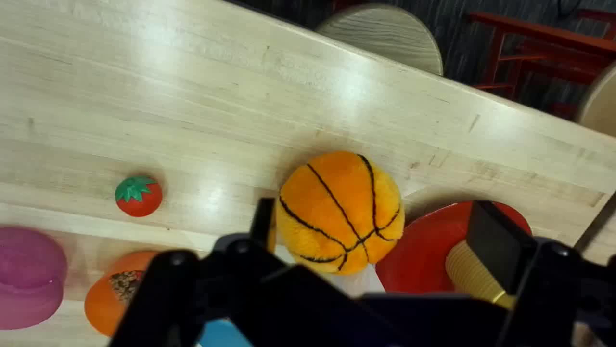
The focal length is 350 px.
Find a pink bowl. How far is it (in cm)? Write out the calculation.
Position in the image: (32, 259)
Opposite edges: (33, 230), (33, 325)
Apparent size = 325 - 230 = 95 px
Real size ~ 10.9 cm
Depth = focal length * real size / apparent size = 350 * 10.9 / 95 = 40.2 cm
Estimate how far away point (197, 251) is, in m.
0.452
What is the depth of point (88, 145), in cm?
36.4
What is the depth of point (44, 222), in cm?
39.4
